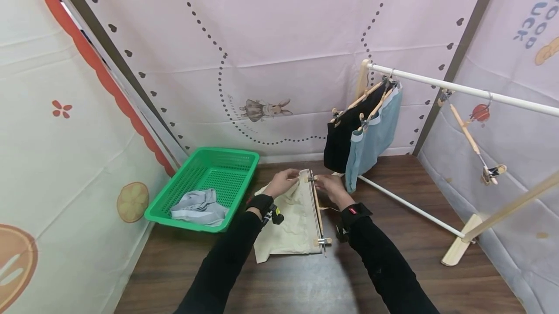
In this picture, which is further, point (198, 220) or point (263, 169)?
point (263, 169)

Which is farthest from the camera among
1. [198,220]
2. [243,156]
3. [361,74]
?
[243,156]

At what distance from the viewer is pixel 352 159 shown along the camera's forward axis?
0.53 metres

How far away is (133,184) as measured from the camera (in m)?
0.63

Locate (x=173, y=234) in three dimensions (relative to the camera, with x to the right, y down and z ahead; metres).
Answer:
(-0.393, 0.290, 0.717)

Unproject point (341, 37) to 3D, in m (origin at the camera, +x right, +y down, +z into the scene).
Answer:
(0.138, -0.364, 0.581)

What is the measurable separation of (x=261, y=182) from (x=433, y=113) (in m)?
0.67

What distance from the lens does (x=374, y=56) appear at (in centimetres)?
62.3

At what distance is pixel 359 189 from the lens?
753mm

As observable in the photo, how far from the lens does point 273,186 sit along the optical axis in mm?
595

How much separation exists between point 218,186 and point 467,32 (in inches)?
36.75

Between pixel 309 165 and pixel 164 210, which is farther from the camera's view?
pixel 309 165

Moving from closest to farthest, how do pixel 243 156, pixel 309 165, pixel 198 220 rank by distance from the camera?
pixel 198 220, pixel 243 156, pixel 309 165

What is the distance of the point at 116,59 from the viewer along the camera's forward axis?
0.56 metres

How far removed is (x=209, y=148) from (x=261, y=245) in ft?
1.51

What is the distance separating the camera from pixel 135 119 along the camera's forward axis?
2.183ft

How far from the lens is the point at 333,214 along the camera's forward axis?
0.68 m

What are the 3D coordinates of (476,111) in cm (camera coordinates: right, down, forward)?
(50.2, -13.8, 57.3)

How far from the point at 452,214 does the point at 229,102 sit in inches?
31.47

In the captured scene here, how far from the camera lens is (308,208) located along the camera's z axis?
26.72 inches

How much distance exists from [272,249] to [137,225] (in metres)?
0.41

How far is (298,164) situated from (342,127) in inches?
14.99

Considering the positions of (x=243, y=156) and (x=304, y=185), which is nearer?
(x=304, y=185)
